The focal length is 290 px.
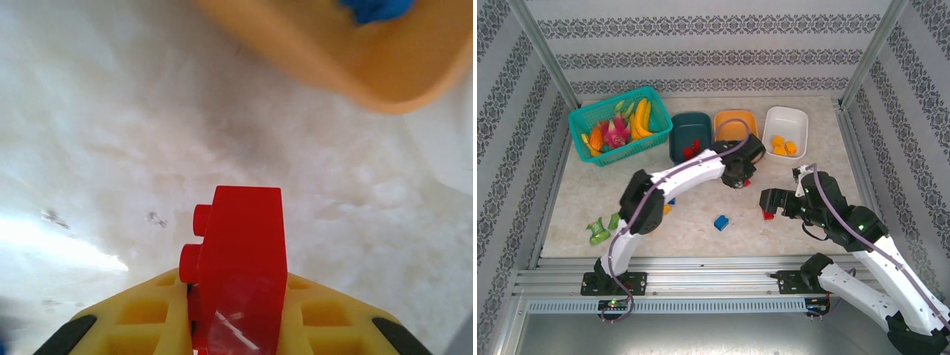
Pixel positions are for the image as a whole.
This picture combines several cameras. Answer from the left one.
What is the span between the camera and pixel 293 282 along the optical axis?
8.0cm

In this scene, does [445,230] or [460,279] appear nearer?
[445,230]

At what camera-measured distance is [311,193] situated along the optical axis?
0.218 meters

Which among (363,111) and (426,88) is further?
(363,111)

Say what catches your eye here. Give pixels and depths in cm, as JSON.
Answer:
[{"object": "red lego", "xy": [240, 259], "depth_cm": 6.3}]

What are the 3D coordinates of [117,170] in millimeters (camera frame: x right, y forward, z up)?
(-64, 162, 5)

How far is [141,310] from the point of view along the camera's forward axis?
6.8 centimetres

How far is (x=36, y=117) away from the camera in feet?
0.460

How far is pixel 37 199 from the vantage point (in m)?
0.151

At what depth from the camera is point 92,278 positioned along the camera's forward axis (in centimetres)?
17.5

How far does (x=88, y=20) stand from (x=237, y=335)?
0.148 meters

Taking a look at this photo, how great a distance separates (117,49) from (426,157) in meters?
0.236

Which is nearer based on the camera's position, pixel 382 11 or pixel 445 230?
pixel 382 11

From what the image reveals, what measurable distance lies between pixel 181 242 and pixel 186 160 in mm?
55

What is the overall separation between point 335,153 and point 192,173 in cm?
10.8

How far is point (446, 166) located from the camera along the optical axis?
0.213 m

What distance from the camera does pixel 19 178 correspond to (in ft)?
0.477

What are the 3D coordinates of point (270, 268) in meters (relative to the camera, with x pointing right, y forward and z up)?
(0.008, 0.061, -0.018)
